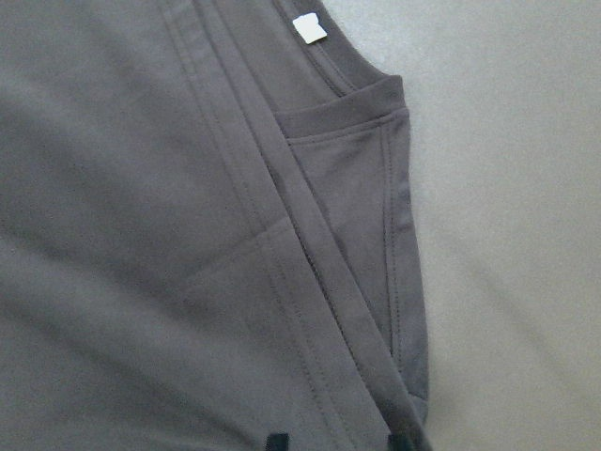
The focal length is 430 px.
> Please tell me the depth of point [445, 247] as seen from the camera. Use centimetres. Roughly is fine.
21 centimetres.
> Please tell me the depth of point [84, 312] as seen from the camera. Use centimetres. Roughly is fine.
23 centimetres.
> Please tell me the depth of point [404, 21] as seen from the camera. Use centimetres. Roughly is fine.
24 centimetres.
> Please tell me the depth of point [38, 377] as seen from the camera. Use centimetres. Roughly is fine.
23 centimetres.
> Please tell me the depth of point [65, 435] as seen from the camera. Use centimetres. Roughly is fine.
22 centimetres.
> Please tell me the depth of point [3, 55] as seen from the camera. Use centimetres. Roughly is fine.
28 centimetres.
